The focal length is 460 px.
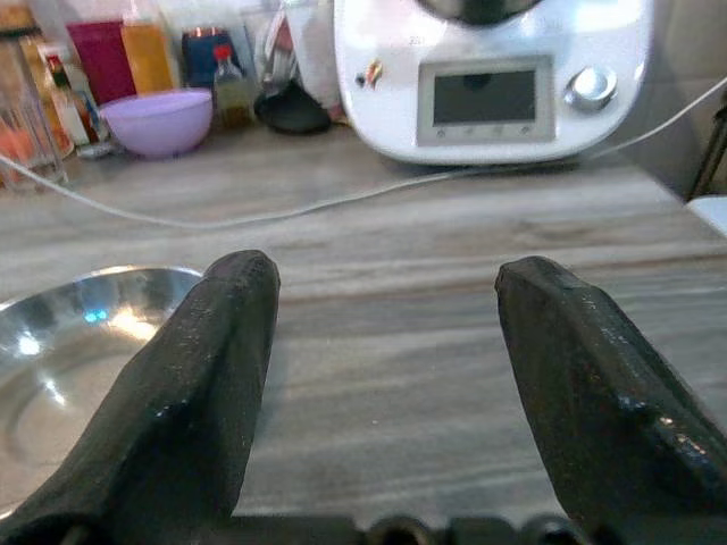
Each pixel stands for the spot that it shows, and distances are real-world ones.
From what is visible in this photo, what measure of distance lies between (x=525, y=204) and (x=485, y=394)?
0.703 feet

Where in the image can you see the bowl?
(80, 330)

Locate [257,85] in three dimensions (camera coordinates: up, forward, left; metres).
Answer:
(0.262, 0.673, 0.154)

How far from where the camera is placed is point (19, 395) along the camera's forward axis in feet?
0.732

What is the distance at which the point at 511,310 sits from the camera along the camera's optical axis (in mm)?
98

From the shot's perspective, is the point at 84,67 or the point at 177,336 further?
the point at 84,67

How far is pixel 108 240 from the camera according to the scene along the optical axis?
0.382 meters

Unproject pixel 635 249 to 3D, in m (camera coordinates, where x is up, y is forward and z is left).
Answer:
(0.010, 0.294, -0.174)

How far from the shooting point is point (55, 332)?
0.245 m

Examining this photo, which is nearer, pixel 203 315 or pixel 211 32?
pixel 203 315

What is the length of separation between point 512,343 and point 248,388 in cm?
5.6

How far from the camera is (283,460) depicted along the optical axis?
0.178 meters

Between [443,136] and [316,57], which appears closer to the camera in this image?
[443,136]

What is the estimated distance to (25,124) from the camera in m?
0.491

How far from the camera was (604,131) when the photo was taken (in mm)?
393

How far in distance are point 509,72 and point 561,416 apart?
41.3cm

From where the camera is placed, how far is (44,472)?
181mm

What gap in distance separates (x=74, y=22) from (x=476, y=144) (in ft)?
2.248
